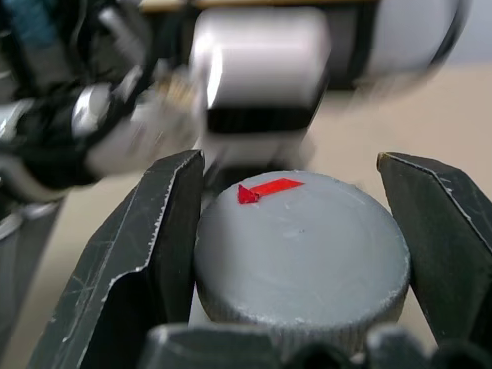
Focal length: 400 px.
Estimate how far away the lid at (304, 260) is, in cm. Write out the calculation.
Actual size: about 4.3 cm
Endpoints: (194, 249), (409, 271)
Size in pixels = sqrt((409 - 194)^2 + (271 - 249)^2) = 216 px
Depth = focal length * actual size / size in pixels = 400 * 4.3 / 216 = 8.0 cm
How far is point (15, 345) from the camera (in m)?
0.284
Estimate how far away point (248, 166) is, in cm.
17.3
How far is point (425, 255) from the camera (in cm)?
7.8
